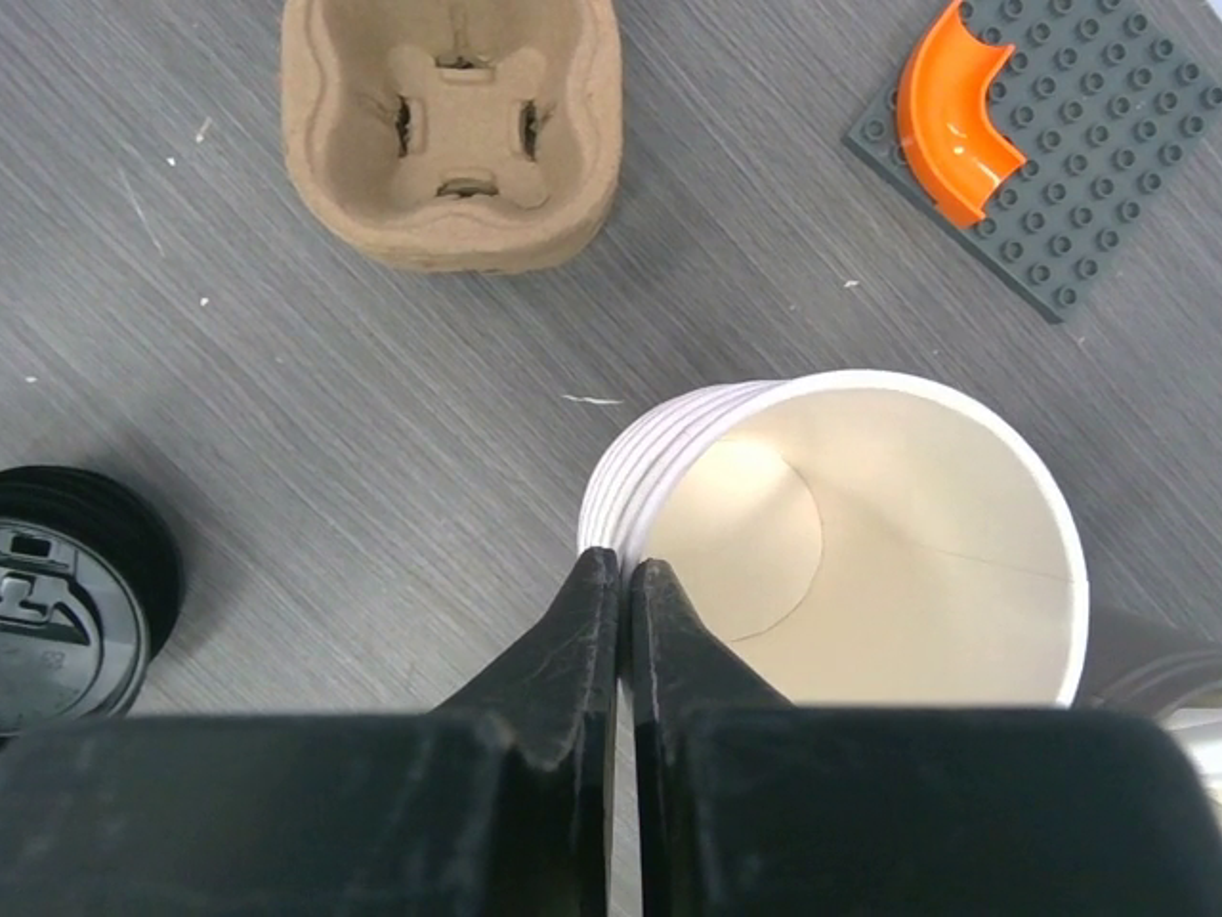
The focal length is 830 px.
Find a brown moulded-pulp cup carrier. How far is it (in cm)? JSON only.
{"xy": [453, 106], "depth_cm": 29.9}
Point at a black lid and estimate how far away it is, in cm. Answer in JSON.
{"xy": [14, 577], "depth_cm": 26.9}
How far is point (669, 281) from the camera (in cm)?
35.0
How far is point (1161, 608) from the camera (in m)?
0.387
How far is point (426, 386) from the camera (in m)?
0.341
